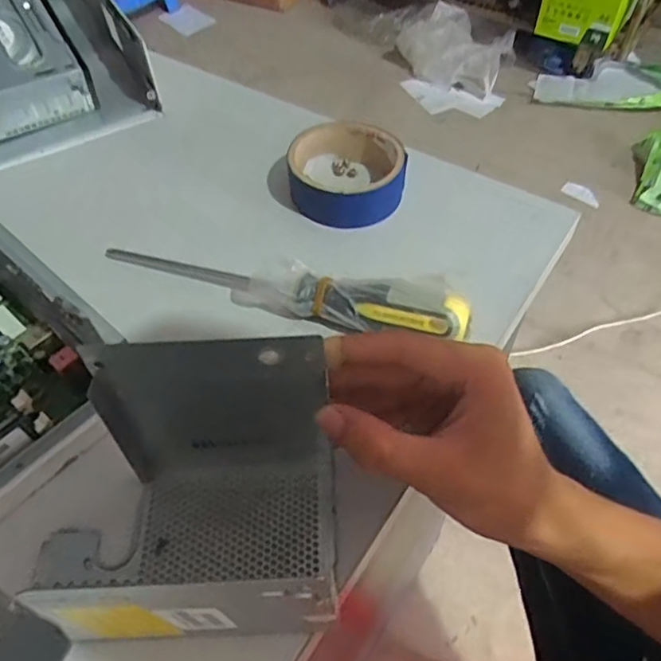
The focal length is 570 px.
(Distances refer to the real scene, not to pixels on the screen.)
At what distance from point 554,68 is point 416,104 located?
539 millimetres

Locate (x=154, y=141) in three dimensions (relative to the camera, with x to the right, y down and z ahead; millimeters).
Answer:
(-152, -163, 491)

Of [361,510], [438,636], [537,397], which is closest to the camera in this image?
[361,510]

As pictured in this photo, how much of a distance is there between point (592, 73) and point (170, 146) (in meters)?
2.008

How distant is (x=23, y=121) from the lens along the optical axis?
510 mm

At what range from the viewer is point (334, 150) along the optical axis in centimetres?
46.3

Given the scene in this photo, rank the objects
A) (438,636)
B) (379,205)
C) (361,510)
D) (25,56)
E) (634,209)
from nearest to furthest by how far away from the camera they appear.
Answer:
1. (361,510)
2. (379,205)
3. (25,56)
4. (438,636)
5. (634,209)

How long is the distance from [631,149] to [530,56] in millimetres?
501

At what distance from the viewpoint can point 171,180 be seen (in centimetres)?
49.3

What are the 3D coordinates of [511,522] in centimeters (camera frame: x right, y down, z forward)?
(8.1, 8.6, 25.6)

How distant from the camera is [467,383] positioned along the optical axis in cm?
24.8

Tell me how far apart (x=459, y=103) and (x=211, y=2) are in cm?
119.6

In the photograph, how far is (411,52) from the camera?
202.6 centimetres

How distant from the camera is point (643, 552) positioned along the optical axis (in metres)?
0.274

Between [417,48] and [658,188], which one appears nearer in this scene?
[658,188]

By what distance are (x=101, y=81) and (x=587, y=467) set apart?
0.594 m

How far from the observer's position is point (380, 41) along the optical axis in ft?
7.046

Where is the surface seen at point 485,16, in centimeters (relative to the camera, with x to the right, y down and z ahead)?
(53.8, -109.0, 197.7)

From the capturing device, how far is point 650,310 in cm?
133.6

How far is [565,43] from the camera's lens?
6.351 feet

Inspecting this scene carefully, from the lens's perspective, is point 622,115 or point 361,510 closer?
point 361,510

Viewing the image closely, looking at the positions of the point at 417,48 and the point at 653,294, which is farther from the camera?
the point at 417,48

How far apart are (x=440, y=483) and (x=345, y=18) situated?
7.616ft
